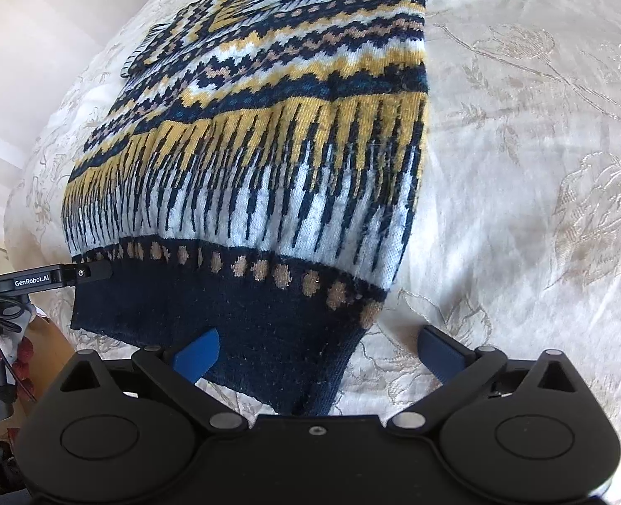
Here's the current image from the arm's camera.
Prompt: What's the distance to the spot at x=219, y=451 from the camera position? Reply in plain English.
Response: About 47 mm.

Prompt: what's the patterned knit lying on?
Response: a cream bedspread

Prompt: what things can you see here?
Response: a patterned knit garment, a floral bedspread, a black gripper, part of another gripper device at the left

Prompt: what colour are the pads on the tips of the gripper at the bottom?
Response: blue

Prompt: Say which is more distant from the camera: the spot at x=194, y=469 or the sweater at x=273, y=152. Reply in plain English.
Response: Looks like the sweater at x=273, y=152.

